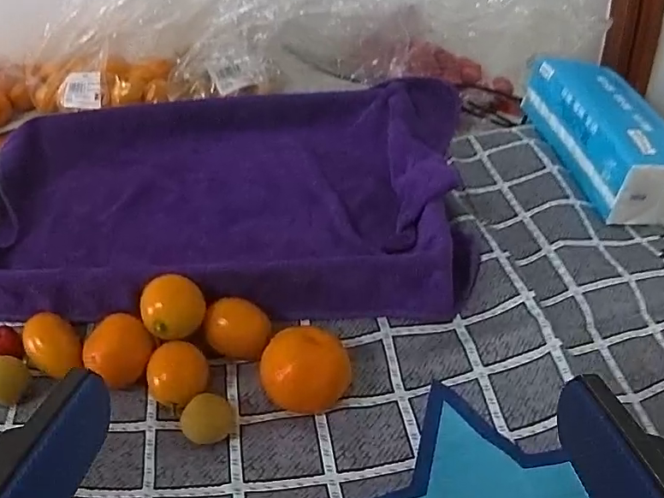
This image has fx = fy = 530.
Would the claim 'the blue tissue pack at (640, 176) sits to the left of the large orange at (303, 369) from the camera's view' be accurate? no
If a scanner read this picture from top to bottom, which of the large orange at (303, 369) or the blue tissue pack at (640, 176) would get scanned first? the blue tissue pack
Dragging the mouse pointer from the blue tissue pack at (640, 176) to the large orange at (303, 369) in this image, which way would it move, left or right? left
